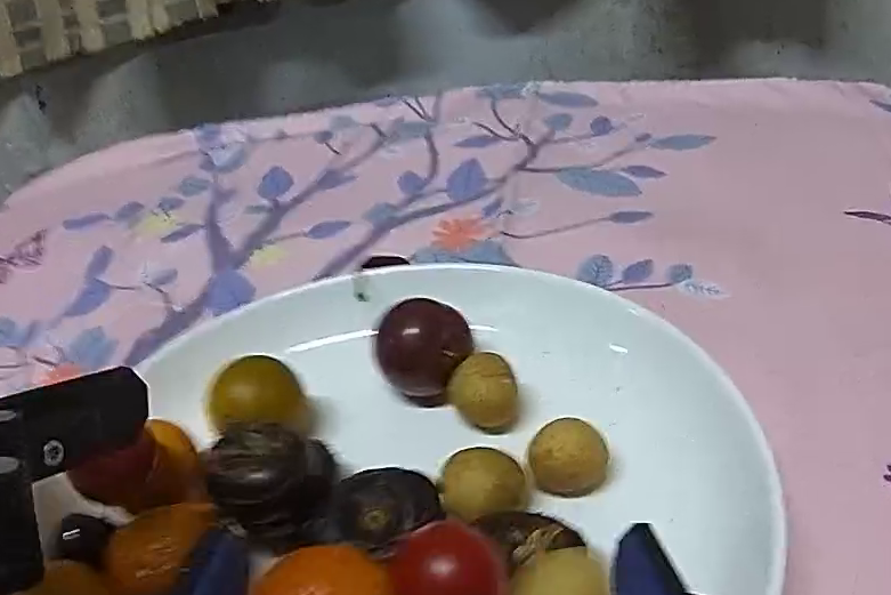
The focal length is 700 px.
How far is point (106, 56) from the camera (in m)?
0.987
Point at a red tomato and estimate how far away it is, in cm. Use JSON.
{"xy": [448, 577], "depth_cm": 15.4}
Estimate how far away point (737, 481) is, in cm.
18.9
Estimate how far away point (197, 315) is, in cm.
35.7
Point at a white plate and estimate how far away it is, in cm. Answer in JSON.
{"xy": [689, 453], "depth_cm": 21.1}
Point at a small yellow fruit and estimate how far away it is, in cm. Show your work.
Location: (569, 458)
Edge pixels: (527, 456), (608, 456)
Size in pixels = 608 - 527 = 81 px
Actual size ≈ 2.6 cm
Depth = focal length * actual size / size in pixels = 700 * 2.6 / 81 = 22.5 cm
